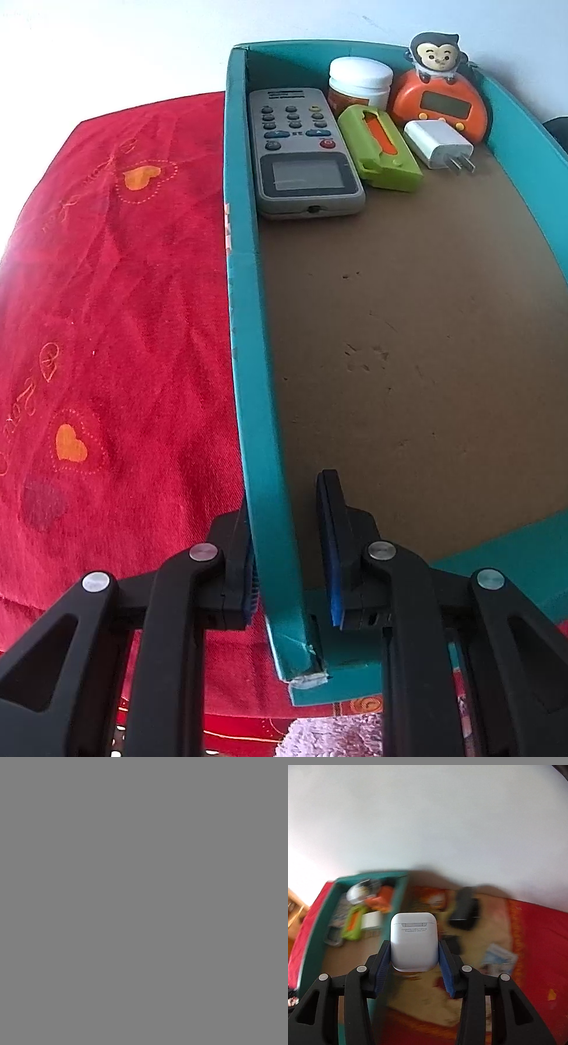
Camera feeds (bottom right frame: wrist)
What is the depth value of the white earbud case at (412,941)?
Its depth is about 4.2 in.

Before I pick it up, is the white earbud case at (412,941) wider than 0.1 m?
no

